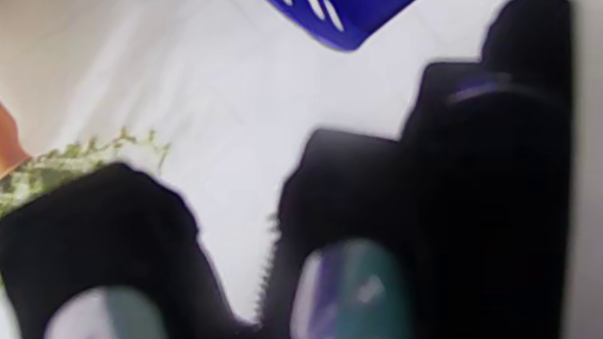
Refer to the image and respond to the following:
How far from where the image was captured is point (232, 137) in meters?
0.419

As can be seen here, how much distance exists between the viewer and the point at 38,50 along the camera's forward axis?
15.99 inches

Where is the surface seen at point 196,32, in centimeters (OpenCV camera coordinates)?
(-8.0, -10.6, 41.0)

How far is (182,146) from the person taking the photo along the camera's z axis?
1.367 feet

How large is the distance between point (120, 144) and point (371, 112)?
191mm

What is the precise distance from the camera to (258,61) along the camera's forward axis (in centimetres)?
41.4

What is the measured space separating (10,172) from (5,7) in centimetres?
12.3

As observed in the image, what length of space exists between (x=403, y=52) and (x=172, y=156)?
0.195m

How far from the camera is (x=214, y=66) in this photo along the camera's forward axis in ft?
1.356

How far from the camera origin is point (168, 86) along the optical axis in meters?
0.413

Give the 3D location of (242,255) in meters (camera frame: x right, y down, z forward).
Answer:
(-0.044, 0.065, 0.429)

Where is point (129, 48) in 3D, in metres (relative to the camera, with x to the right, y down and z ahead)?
(-0.129, -0.092, 0.409)

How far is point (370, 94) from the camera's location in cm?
41.8

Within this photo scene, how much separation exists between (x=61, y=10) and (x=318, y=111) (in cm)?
20.7

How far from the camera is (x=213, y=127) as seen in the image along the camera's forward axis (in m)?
0.417

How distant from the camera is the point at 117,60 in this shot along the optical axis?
409 mm
